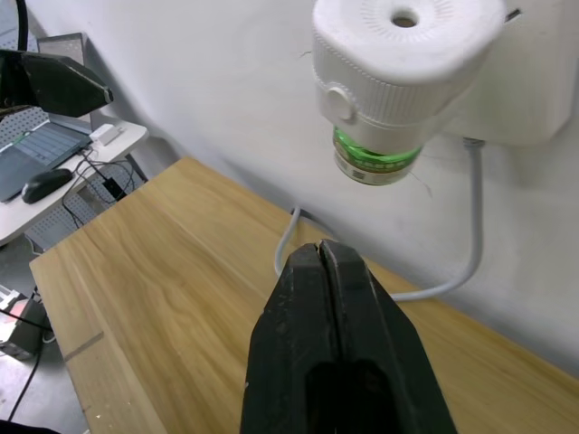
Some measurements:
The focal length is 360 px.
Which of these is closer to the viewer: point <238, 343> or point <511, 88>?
That's point <511, 88>.

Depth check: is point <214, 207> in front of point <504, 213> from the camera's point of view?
No.

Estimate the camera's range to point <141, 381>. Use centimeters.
31.9 cm from the camera.

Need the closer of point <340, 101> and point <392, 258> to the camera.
Point <340, 101> is closer.

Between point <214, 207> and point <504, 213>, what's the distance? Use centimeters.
approx 35.4 cm

